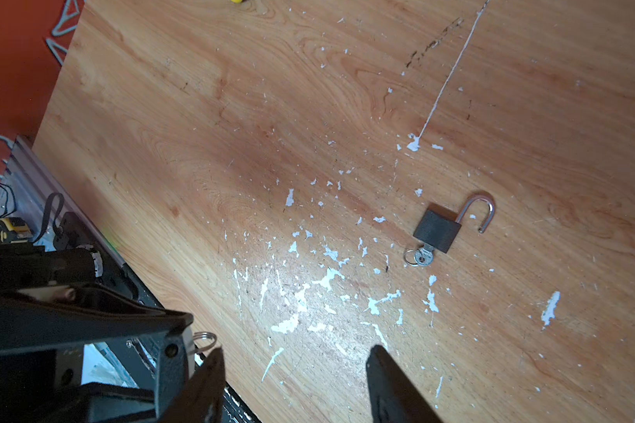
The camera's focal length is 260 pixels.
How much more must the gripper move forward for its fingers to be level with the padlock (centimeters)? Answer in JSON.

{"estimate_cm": 14.5}

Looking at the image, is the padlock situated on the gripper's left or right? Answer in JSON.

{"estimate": "right"}

